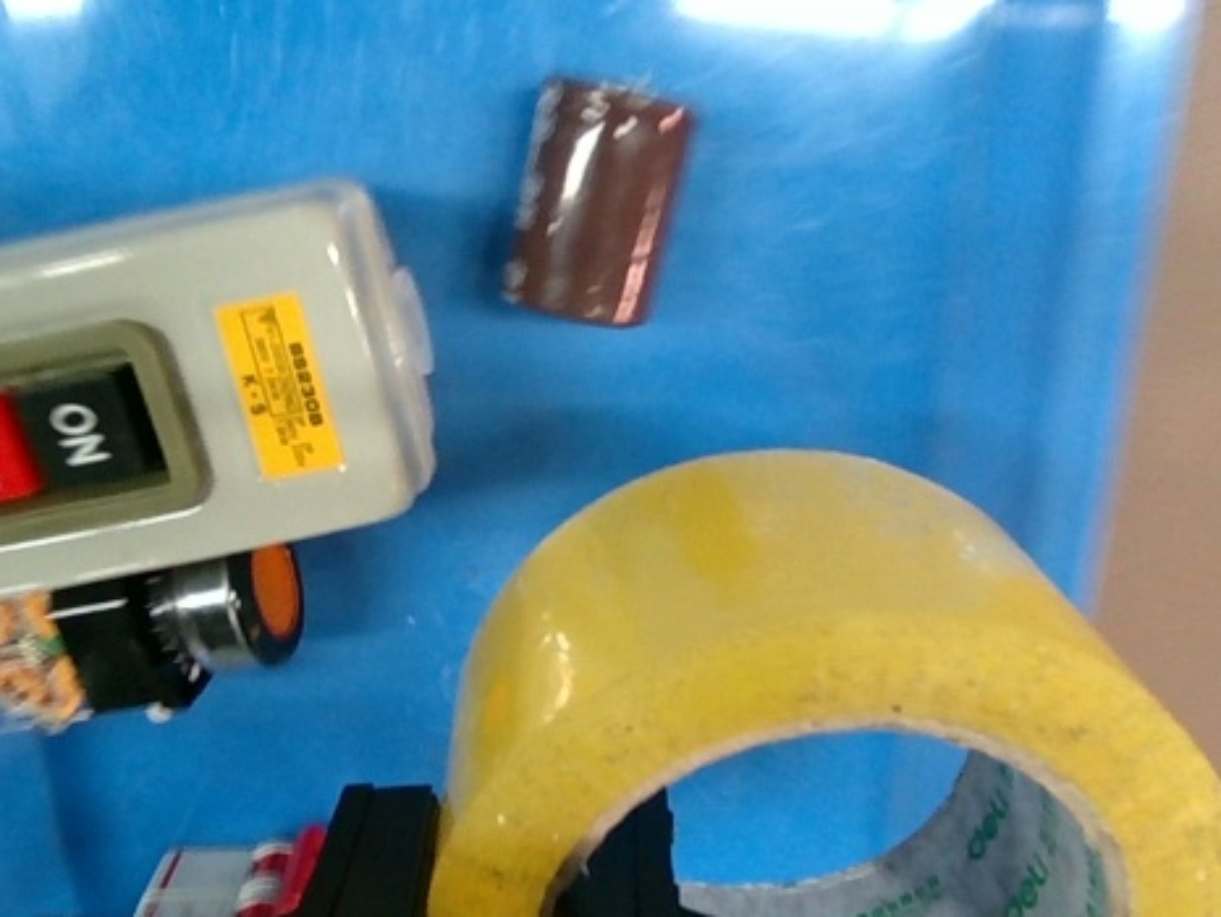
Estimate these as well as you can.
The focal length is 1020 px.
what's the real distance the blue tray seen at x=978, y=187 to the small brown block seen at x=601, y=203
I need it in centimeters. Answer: Best guess: 8.3 centimeters.
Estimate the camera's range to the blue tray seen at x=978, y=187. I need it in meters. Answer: The camera is 0.209 meters from the blue tray seen at x=978, y=187.
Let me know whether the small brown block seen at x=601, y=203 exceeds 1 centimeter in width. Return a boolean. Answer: true
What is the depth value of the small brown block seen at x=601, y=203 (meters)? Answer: Close to 0.187 meters.
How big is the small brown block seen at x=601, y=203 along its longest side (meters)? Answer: 0.042 meters, roughly.
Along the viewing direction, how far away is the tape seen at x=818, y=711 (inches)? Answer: The depth is 4.4 inches.
